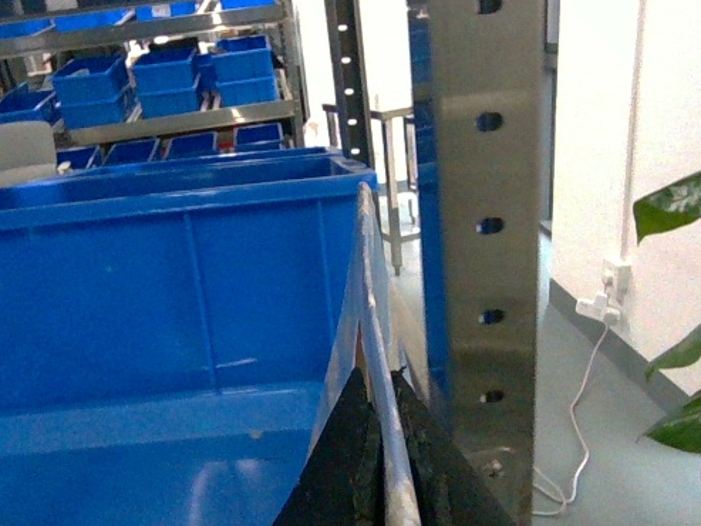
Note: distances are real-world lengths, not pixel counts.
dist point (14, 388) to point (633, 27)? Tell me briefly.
Somewhere around 1505mm.
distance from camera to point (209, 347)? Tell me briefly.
Close to 452mm.
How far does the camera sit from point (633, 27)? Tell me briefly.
The depth is 1400mm.
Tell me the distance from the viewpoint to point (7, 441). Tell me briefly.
432mm.
